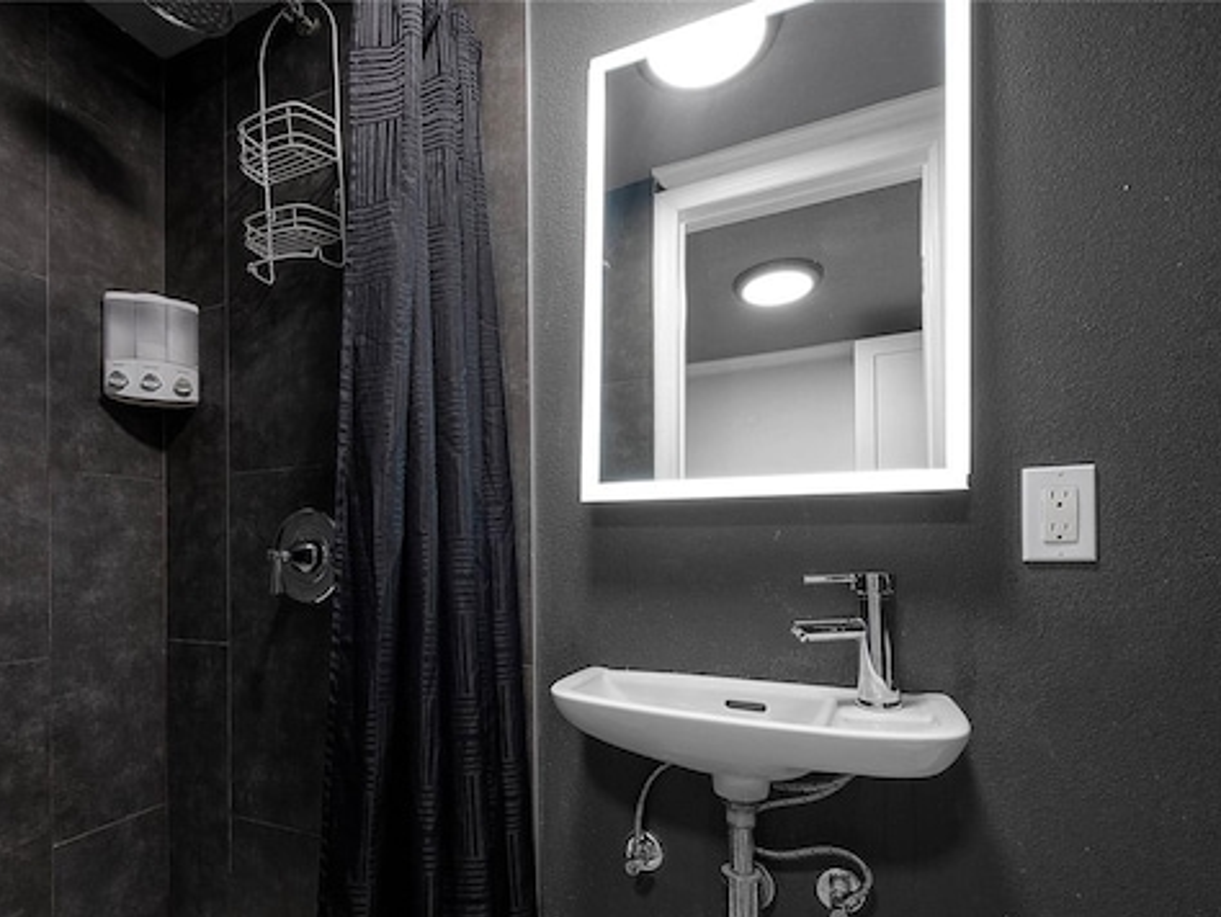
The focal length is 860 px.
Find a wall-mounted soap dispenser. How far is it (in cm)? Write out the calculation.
Position in the image: (150, 349)
Opposite edges: (132, 294), (168, 405)
Span in pixels = sqrt((168 - 132)^2 + (405 - 294)^2) = 117 px
Real span: about 19.4 cm
Depth = focal length * real span / span in pixels = 860 * 19.4 / 117 = 142.6 cm
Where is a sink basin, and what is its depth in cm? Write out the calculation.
Position in the image: (761, 725)
Opposite edges: (560, 709), (962, 745)
Span in pixels = sqrt((962 - 560)^2 + (745 - 709)^2) = 404 px
Real span: about 44.3 cm
Depth = focal length * real span / span in pixels = 860 * 44.3 / 404 = 94.3 cm
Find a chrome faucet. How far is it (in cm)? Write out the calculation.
Position in the image: (861, 632)
Opposite edges: (841, 573), (887, 707)
Span in pixels = sqrt((887 - 841)^2 + (707 - 573)^2) = 142 px
Real span: about 16.5 cm
Depth = focal length * real span / span in pixels = 860 * 16.5 / 142 = 99.9 cm
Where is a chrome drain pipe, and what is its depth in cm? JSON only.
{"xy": [745, 882], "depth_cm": 104.9}
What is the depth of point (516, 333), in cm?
125.2
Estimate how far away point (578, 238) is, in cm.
121.1
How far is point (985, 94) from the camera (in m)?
0.996
